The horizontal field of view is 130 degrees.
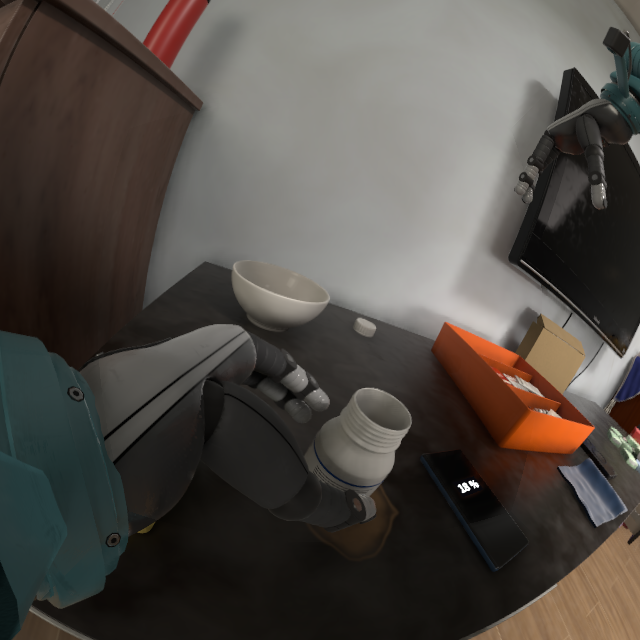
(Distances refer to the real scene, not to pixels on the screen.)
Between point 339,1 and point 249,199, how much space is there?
55.1cm

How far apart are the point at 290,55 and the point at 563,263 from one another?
0.81 metres

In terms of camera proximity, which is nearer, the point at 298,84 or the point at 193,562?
the point at 193,562

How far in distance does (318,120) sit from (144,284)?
0.53m

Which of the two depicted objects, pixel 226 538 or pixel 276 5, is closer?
pixel 226 538

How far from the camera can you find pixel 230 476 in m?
0.08

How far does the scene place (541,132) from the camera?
49.3 centimetres

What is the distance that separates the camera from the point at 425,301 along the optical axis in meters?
0.67

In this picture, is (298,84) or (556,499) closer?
(556,499)

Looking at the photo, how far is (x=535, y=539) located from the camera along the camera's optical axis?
0.17 meters

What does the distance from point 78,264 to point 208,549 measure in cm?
39.0

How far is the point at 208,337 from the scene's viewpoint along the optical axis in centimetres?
10.0

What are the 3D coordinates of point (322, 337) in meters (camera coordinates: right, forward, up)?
(0.004, 0.450, -0.028)

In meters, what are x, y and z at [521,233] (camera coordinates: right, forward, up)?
(0.469, 0.522, 0.201)

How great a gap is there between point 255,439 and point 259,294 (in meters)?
0.28

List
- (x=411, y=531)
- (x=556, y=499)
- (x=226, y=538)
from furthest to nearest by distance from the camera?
1. (x=556, y=499)
2. (x=411, y=531)
3. (x=226, y=538)

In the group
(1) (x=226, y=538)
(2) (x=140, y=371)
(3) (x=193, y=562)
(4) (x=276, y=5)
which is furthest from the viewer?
(4) (x=276, y=5)

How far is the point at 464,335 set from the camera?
59.9cm

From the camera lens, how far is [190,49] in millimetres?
373

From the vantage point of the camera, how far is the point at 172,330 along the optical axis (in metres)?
0.30

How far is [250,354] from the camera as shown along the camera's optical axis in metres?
0.12

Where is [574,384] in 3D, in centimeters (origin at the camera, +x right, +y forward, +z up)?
(117.3, 90.7, -29.7)

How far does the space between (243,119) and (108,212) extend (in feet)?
1.09
